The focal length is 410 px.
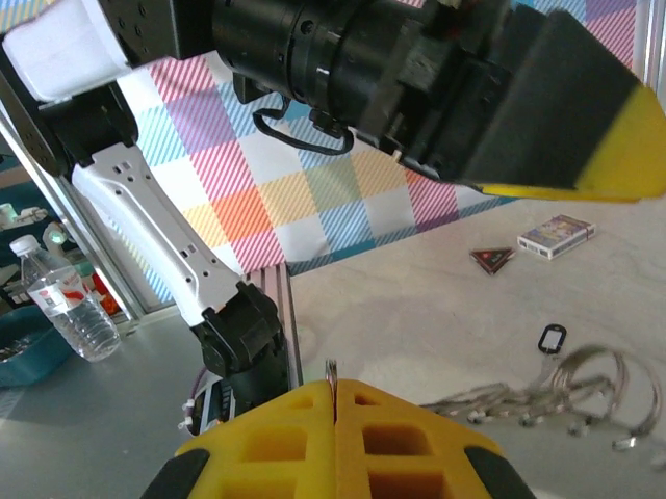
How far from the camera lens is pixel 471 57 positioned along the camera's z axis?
13.5 cm

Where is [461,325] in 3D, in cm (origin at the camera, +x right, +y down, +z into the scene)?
(16.9, 9.5, 51.7)

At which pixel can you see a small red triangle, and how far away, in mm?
[492, 258], 605 mm

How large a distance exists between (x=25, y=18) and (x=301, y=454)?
0.745m

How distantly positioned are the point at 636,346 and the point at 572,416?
0.115 meters

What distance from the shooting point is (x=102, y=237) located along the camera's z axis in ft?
2.331

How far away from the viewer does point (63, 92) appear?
0.317 m

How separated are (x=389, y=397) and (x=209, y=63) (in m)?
0.649

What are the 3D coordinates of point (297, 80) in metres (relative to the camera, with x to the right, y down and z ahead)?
(-0.014, -0.075, 0.178)

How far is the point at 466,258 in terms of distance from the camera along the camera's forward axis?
635mm

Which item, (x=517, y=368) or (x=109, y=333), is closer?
(x=517, y=368)

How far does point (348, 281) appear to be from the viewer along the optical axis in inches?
26.72

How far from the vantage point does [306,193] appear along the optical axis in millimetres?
738

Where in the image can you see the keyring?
[551, 339]

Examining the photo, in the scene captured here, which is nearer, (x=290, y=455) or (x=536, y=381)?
(x=290, y=455)

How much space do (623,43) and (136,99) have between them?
81.9 centimetres

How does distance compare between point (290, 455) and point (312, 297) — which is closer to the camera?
point (290, 455)

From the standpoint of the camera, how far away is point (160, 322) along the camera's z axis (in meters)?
0.734

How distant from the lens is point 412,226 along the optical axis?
2.627 feet
